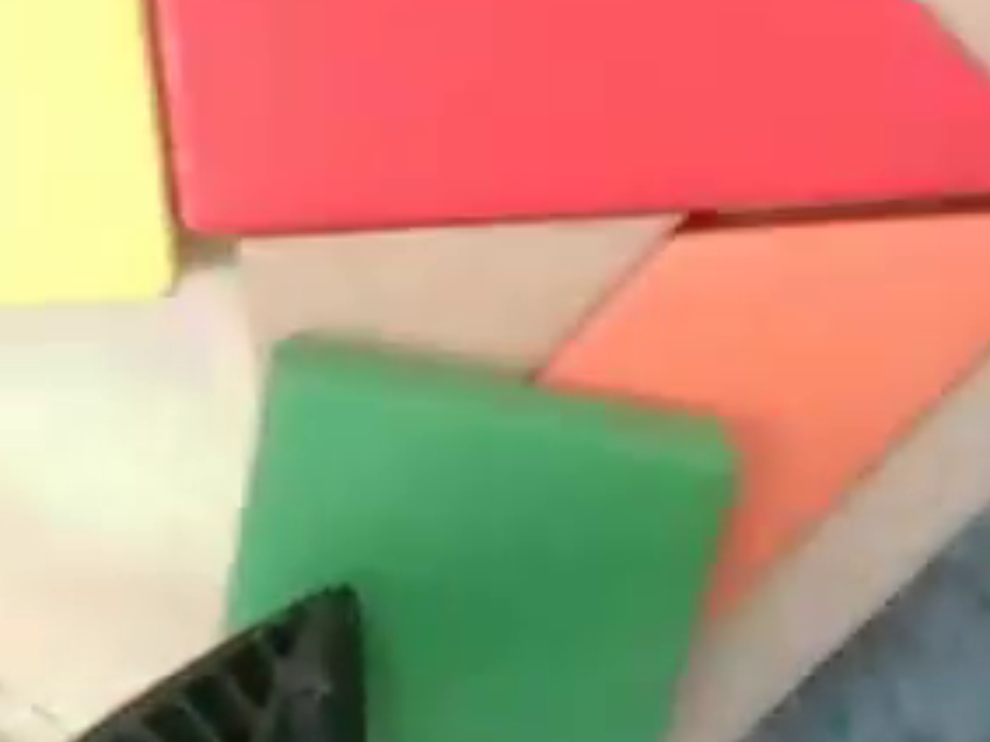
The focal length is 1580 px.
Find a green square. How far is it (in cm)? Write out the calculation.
Location: (526, 533)
Edge pixels: (238, 546), (686, 646)
Span in the image = sqrt((686 - 238)**2 + (646 - 546)**2) = 459 px
Actual span ~ 3.6 cm
Distance = focal length * actual span / span in the image = 1580 * 3.6 / 459 = 12.4 cm
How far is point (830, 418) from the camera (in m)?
0.13
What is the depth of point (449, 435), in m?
0.12
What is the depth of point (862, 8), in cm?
11.7
